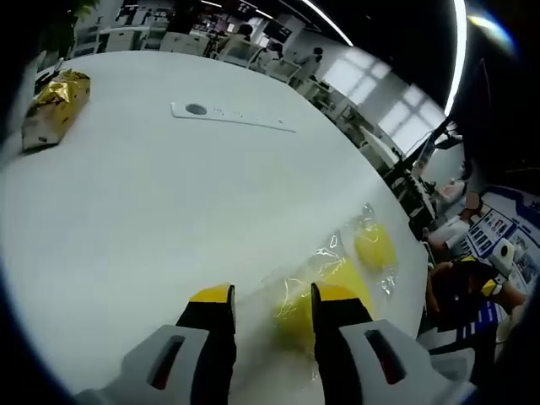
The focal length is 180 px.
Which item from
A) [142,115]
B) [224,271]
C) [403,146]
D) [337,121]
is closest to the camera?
[224,271]

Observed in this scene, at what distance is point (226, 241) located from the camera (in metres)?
0.164

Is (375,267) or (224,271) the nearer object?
(224,271)

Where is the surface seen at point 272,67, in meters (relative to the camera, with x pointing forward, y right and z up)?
(2.258, -0.014, 2.180)

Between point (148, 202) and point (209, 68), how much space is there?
0.600 m

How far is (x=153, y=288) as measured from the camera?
0.339ft

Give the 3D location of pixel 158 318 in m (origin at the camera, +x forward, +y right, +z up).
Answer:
(0.091, -0.086, -0.086)

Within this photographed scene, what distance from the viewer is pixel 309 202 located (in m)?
0.272

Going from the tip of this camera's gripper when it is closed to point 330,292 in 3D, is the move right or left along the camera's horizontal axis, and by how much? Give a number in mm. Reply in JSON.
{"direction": "right", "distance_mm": 35}

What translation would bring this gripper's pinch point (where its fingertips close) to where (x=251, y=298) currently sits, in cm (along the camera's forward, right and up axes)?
(1.7, -1.8, -3.4)

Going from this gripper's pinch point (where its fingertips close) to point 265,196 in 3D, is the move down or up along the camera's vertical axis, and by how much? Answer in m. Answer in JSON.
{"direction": "up", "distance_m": 0.059}

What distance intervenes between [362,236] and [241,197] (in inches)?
7.85

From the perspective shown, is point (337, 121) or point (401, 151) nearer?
point (401, 151)

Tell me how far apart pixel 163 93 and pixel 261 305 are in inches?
15.38

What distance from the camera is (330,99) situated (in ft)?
13.357

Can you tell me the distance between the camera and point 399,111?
330.0 centimetres

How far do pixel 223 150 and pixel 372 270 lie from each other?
0.299 m

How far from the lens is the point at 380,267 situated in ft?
0.778

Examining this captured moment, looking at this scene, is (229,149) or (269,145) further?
(269,145)

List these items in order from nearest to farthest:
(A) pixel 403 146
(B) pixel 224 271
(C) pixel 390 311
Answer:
1. (B) pixel 224 271
2. (C) pixel 390 311
3. (A) pixel 403 146

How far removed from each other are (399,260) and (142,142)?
1.771ft

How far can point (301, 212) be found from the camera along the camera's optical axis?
0.810 ft

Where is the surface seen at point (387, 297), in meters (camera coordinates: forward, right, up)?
(0.234, 0.200, -0.166)

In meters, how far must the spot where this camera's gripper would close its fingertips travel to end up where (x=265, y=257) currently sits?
0.051

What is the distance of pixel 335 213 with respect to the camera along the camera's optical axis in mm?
294

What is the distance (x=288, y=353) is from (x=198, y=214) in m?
0.160

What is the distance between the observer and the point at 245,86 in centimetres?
49.3
